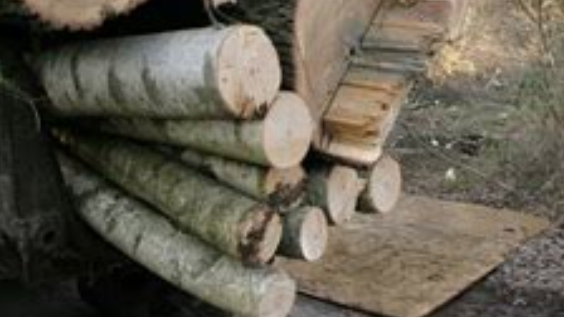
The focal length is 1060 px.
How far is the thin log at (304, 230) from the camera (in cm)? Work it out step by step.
Opposite edges: (304, 205), (304, 261)
True size ~ 17.2 cm
Size in the image = 261 - 205 = 56 px
Distance from the camera = focal length * true size / size in the image = 1060 * 17.2 / 56 = 325.6 cm
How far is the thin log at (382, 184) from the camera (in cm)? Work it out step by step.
Opposite edges: (385, 155), (385, 213)
True size ~ 20.9 cm
Size in the image = 213 - 155 = 58 px
Distance from the camera = focal length * true size / size in the image = 1060 * 20.9 / 58 = 382.0 cm
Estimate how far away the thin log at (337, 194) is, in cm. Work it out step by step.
Opposite edges: (333, 164), (333, 224)
True size ~ 19.6 cm
Size in the image = 224 - 164 = 60 px
Distance from the camera = focal length * true size / size in the image = 1060 * 19.6 / 60 = 346.3 cm
